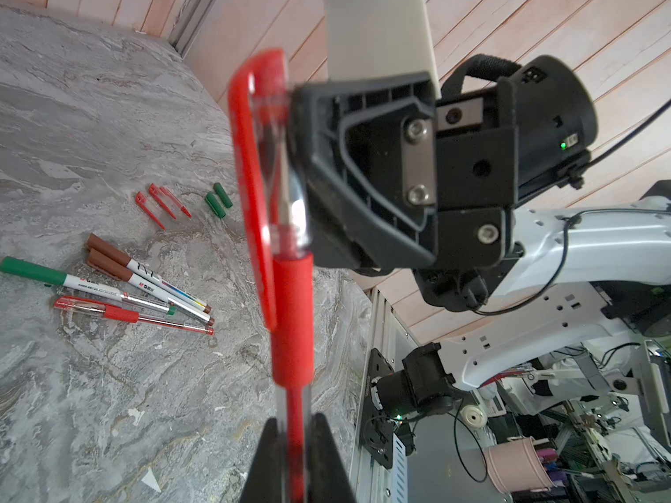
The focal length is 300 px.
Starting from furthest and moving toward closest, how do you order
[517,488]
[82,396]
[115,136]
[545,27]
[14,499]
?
[517,488]
[545,27]
[115,136]
[82,396]
[14,499]

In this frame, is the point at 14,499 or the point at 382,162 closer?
the point at 382,162

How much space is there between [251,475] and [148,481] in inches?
9.07

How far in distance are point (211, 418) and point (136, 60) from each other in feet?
1.79

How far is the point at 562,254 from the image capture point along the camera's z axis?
0.27 metres

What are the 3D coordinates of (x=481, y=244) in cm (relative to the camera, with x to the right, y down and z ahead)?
(5.4, -0.2, 12.1)

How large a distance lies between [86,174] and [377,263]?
359mm

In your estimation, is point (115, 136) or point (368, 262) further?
point (115, 136)

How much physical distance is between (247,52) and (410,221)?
72.5cm

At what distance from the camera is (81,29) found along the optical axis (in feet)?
1.34

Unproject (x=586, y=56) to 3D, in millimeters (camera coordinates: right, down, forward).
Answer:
(424, -312, 590)

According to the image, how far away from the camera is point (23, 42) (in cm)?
31.5

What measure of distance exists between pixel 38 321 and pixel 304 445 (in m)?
0.26

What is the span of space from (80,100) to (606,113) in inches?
33.32

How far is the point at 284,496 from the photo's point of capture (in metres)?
0.07

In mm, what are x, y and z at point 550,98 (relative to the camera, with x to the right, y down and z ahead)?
(111, -75, 177)

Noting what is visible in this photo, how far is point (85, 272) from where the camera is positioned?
0.25 meters

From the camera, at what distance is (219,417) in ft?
0.94

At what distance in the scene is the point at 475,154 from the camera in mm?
123

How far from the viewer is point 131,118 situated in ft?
1.30

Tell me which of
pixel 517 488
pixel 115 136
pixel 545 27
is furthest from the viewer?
pixel 517 488

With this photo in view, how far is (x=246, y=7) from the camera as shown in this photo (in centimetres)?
62.3

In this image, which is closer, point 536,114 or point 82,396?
point 536,114
